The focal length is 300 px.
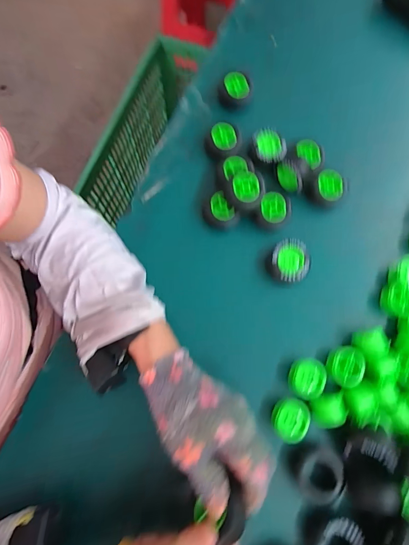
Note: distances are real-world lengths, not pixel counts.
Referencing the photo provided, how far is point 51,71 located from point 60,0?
370 millimetres

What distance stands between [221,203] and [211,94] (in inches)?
7.39

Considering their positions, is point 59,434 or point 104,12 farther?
point 104,12

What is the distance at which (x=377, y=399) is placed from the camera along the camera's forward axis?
1.008ft

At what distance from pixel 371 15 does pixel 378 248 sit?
0.400 m

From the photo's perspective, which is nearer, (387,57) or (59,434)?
(59,434)

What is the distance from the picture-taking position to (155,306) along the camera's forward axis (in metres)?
0.292

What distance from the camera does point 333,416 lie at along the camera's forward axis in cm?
30.1

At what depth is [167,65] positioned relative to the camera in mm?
869

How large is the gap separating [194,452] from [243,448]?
1.58 inches

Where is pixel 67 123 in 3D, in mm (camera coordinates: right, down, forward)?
(-540, -586, 1178)

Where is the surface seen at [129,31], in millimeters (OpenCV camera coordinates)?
(-363, -1165, 1443)

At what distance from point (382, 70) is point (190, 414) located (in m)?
0.618

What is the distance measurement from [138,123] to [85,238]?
708mm

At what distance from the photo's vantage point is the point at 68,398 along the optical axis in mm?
340

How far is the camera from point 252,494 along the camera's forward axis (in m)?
0.252

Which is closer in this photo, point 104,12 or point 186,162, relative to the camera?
point 186,162

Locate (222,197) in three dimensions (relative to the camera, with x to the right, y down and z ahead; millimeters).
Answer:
(22, -93, 369)

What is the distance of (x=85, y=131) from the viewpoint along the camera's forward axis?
1173mm

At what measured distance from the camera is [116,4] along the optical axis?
1439 mm

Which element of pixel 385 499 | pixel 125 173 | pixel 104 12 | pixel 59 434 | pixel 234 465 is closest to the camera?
pixel 234 465

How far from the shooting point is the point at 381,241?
0.418 metres

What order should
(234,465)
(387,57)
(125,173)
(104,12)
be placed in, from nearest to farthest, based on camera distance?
(234,465)
(387,57)
(125,173)
(104,12)
